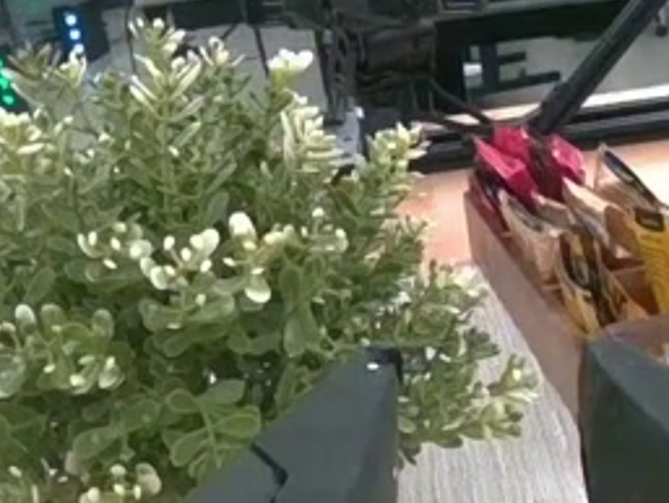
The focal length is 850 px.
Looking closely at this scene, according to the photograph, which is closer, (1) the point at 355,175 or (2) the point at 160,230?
(2) the point at 160,230

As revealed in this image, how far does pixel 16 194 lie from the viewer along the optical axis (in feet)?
0.714

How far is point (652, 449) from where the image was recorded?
7.8 cm

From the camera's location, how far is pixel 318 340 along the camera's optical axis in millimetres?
219

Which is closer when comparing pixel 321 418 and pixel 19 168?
pixel 321 418

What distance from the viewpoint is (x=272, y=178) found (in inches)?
9.05

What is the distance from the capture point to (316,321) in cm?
22.1

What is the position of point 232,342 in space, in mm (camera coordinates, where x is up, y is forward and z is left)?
(-22, 210, 24)

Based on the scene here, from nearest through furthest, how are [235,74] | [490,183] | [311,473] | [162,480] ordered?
[311,473] < [162,480] < [235,74] < [490,183]

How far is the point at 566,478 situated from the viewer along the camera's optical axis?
1.212ft

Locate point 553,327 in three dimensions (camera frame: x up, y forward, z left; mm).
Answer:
(-37, 412, -109)

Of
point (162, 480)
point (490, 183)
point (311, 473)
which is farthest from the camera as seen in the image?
point (490, 183)

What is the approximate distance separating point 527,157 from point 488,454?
0.610 feet

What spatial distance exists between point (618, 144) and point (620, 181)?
1.076 feet

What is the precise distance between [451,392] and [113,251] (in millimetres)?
99

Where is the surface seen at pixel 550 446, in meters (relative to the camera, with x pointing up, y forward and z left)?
(-0.091, 0.392, -0.102)

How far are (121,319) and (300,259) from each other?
0.156 ft

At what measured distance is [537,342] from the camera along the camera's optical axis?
1.470 feet

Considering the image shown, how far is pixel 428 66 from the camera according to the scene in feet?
2.491

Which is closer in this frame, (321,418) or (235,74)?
(321,418)

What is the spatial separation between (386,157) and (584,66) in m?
0.521

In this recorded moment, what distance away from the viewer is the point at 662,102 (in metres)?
0.775
